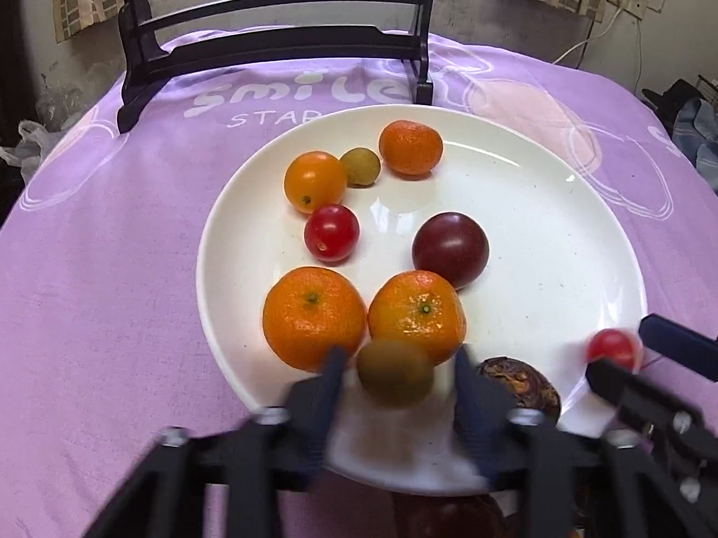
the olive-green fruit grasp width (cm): 2.6
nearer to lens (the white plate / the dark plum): dark plum
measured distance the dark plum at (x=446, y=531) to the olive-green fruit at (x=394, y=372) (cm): 6.3
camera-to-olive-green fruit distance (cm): 10.6
